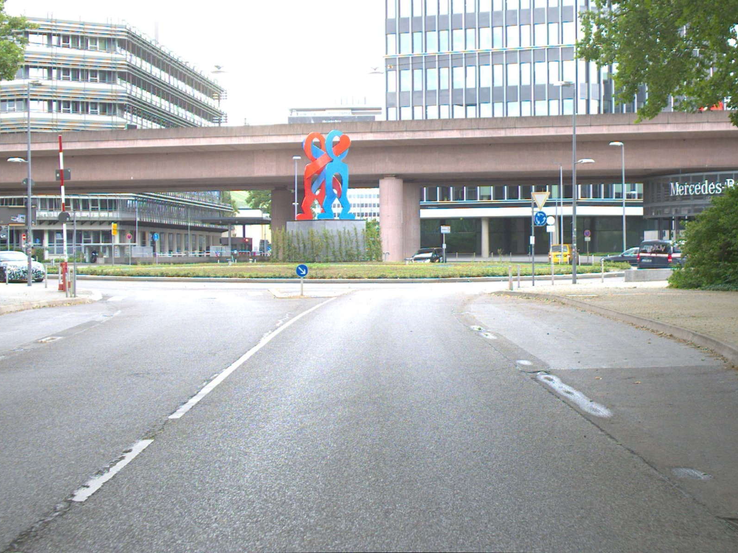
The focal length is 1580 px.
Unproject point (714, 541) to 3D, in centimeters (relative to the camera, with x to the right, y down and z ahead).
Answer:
(187, 143, 855)

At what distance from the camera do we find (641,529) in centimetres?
892

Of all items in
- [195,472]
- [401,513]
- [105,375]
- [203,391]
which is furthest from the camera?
[105,375]

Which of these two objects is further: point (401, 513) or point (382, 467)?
point (382, 467)

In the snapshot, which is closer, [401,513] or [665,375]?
[401,513]

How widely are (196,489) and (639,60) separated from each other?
47.1m

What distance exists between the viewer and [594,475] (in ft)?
36.3

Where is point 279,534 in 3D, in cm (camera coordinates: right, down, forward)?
(-48, 138, 850)

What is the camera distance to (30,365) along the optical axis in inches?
886

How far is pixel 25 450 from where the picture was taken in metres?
12.2

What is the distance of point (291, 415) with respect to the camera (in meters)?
14.6

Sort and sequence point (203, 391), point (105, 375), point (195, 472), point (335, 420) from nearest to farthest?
1. point (195, 472)
2. point (335, 420)
3. point (203, 391)
4. point (105, 375)

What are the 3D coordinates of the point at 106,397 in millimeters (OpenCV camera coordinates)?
(-2751, 1257, 16620)

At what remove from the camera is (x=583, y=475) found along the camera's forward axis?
11.1 m

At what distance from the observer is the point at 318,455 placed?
38.7 ft

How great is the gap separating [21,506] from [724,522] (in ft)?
13.6

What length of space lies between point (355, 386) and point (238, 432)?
15.9ft

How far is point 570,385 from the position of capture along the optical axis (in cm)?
1912

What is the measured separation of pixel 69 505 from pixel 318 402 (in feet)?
22.5

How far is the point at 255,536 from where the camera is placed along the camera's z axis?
8452mm

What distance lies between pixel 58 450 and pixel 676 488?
4.75 m

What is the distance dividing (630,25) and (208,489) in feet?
153

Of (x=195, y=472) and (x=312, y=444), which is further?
(x=312, y=444)
